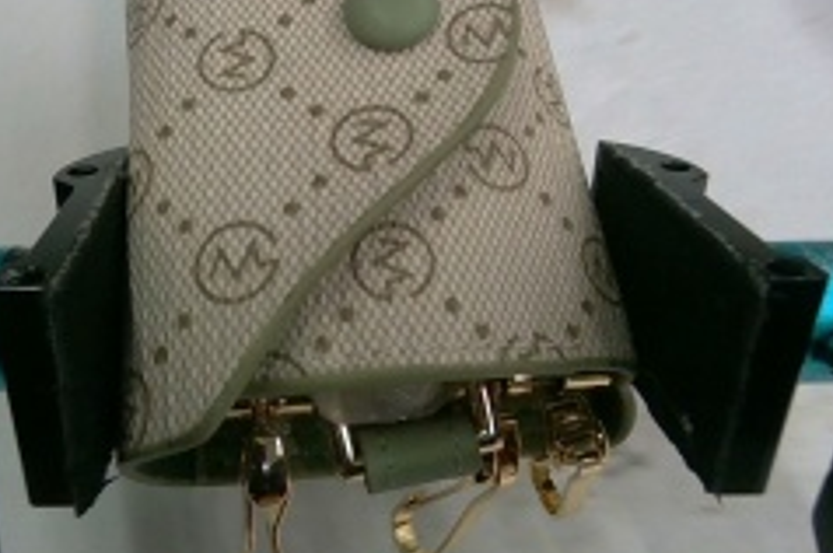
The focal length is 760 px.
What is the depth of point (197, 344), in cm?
7.9
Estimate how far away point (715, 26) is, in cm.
17.1
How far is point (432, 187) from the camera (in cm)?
8.4
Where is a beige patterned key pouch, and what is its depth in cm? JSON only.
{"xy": [369, 267], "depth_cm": 8.1}
